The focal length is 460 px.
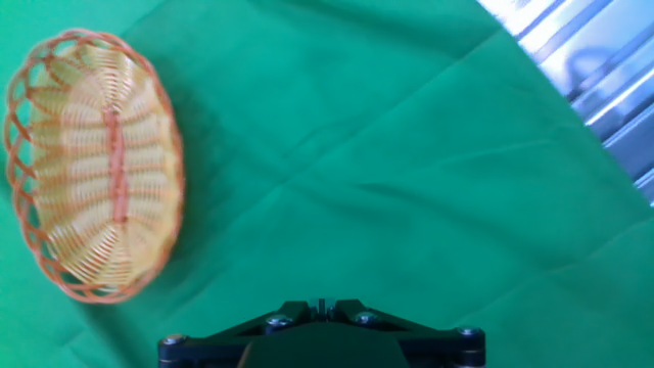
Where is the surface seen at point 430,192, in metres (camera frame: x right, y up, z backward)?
(0.081, -0.010, -0.371)

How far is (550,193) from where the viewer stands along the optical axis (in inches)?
14.19

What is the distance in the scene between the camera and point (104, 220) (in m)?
0.40

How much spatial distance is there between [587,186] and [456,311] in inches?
5.64

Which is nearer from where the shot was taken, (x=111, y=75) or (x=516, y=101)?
(x=516, y=101)

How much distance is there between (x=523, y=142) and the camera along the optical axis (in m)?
0.35

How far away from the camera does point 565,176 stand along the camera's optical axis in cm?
35.6

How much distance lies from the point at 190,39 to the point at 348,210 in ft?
0.62

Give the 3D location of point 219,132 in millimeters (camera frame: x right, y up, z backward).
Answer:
(-92, 40, -383)

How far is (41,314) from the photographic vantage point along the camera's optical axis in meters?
0.43

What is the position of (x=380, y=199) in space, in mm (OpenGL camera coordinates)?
(42, -16, -378)

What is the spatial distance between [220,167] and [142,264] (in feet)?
0.34

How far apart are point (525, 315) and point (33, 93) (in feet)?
1.43

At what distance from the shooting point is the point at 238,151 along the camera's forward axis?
38.4cm

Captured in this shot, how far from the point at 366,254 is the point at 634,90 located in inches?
9.23

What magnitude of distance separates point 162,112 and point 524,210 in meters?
0.29

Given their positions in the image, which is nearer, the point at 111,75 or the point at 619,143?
the point at 619,143

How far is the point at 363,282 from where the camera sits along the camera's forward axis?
1.300ft

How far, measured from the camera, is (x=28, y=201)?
389 millimetres

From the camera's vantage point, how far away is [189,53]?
0.38 m

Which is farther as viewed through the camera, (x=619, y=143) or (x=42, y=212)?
(x=42, y=212)
